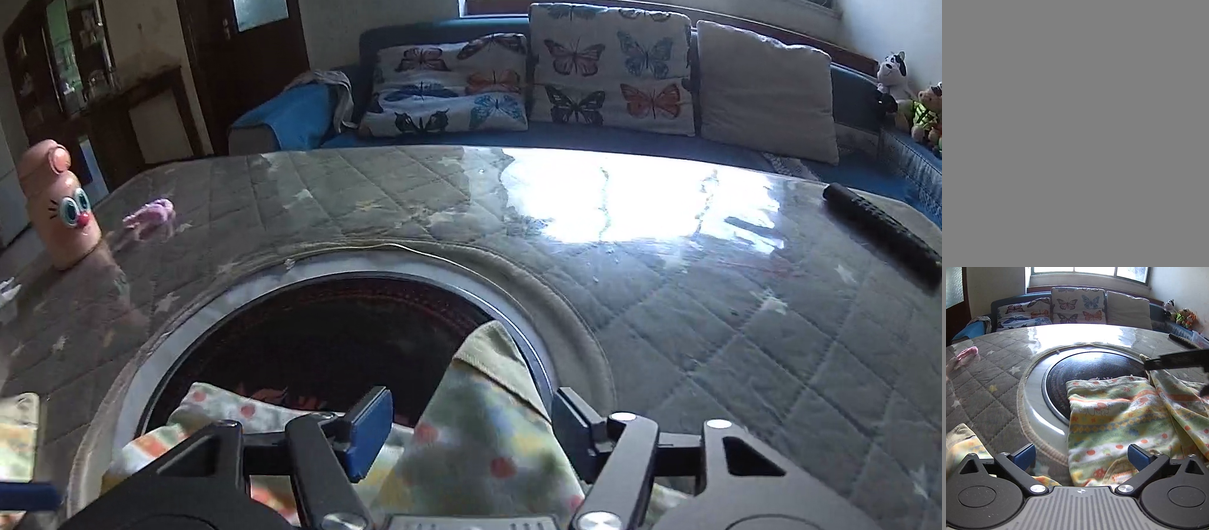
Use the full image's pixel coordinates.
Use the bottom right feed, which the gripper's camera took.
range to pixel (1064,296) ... 138.8 centimetres
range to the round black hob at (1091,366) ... 29.5 centimetres
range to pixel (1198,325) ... 129.6 centimetres
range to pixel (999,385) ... 23.8 centimetres
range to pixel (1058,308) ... 145.1 centimetres
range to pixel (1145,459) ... 10.1 centimetres
